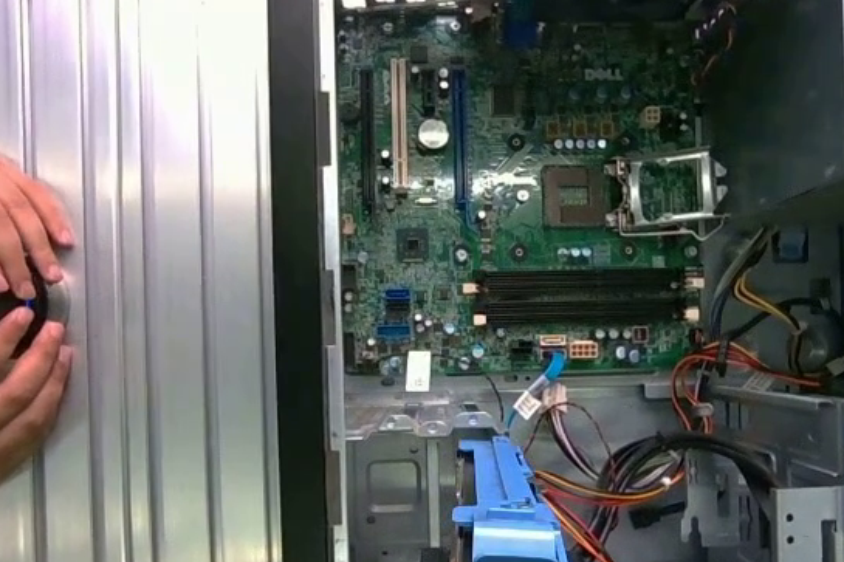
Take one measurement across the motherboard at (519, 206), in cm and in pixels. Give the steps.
Physical size ≈ 23.0 cm
Edges: (519, 22), (519, 370)
Apparent size = 370 - 22 = 348 px
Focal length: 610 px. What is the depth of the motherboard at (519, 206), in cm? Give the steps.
Distance = focal length × physical size / apparent size = 610 × 23.0 / 348 = 40.3 cm
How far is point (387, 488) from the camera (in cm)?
42.2
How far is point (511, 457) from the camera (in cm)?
19.9
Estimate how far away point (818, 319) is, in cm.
42.7
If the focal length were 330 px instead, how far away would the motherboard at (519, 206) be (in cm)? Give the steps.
Distance = focal length × physical size / apparent size = 330 × 23.0 / 348 = 21.8 cm
